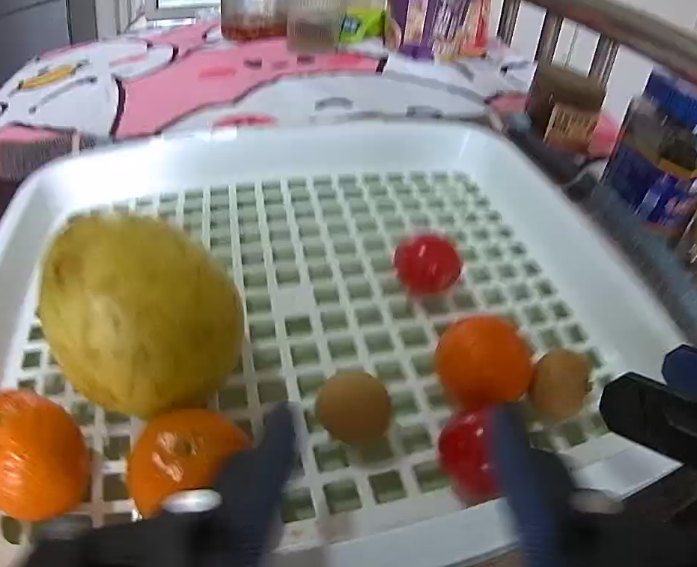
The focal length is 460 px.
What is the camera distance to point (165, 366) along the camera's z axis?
125mm

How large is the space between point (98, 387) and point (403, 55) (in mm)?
559

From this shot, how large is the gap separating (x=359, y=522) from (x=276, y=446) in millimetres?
56

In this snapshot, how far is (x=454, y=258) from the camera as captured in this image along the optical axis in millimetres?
204

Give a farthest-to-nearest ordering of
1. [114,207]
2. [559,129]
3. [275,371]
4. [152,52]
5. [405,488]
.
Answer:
1. [152,52]
2. [559,129]
3. [114,207]
4. [275,371]
5. [405,488]

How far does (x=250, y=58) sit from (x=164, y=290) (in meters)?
0.49

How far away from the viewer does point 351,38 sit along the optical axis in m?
0.55

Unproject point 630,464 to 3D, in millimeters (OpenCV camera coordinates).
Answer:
(93, 61, 124)

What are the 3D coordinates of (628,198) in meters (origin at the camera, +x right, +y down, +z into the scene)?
(0.190, -0.060, 0.270)

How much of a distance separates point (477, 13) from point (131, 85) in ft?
1.61

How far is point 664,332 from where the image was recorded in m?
0.17

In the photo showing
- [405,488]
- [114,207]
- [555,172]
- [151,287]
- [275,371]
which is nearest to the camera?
[151,287]

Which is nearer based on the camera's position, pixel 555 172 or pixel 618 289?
pixel 618 289

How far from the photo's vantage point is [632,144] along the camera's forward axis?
25.6 cm

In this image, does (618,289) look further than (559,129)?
No

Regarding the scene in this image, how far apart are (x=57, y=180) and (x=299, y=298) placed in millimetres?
181

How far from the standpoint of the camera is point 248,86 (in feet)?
1.46

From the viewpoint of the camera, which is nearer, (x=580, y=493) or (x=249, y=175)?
(x=580, y=493)

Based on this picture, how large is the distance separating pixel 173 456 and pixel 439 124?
10.65 inches

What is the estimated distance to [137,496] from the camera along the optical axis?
0.370 ft

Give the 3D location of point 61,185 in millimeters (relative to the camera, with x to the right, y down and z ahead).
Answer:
(-182, -62, 246)

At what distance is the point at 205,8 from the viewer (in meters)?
2.59

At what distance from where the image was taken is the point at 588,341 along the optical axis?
19.9 cm
